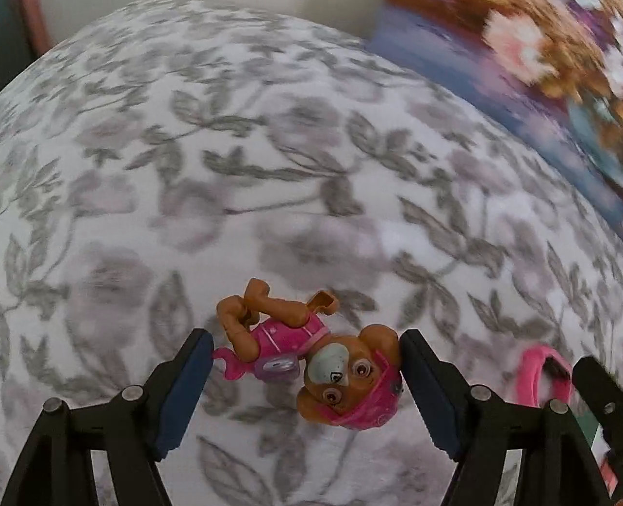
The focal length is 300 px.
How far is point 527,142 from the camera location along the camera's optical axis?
259mm

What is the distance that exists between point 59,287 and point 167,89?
196 mm

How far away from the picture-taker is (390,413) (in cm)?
10.3

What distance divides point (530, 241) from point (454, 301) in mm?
106

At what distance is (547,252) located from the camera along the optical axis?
0.20 metres

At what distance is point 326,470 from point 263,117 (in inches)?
9.49

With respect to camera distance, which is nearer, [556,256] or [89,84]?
[556,256]

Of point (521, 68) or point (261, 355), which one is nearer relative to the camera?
point (261, 355)

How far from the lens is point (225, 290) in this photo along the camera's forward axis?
157 mm

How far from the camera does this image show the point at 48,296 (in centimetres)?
13.6

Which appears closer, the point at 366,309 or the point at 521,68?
the point at 366,309

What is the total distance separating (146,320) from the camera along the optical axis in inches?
5.63

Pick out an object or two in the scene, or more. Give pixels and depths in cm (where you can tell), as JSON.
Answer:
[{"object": "brown toy pup", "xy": [310, 356], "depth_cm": 10.7}, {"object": "band", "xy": [543, 373]}]

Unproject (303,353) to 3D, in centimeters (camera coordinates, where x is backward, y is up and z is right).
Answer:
(-10.8, -3.8, -0.3)

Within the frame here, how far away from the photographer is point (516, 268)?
0.19 m

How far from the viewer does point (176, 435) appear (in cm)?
6.8

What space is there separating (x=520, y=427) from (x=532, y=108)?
1.073 feet

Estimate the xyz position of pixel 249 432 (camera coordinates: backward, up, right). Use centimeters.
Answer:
(-12.8, -9.1, -3.1)
